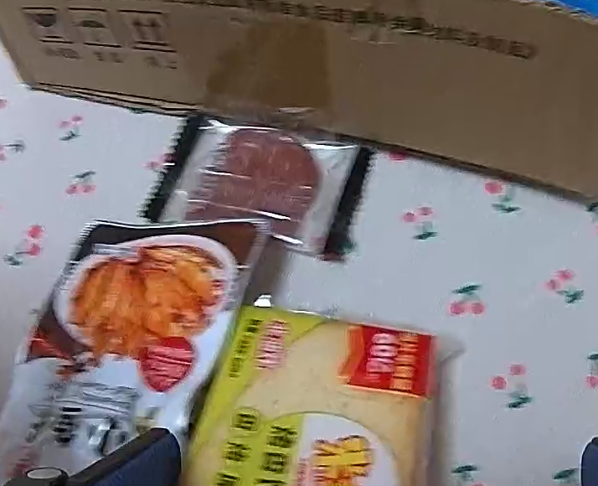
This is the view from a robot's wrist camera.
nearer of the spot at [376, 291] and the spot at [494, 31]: The spot at [494, 31]
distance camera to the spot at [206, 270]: 19.3 cm
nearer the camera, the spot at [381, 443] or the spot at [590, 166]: The spot at [381, 443]
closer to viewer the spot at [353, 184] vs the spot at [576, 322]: The spot at [576, 322]
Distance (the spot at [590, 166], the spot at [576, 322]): 5.2 cm
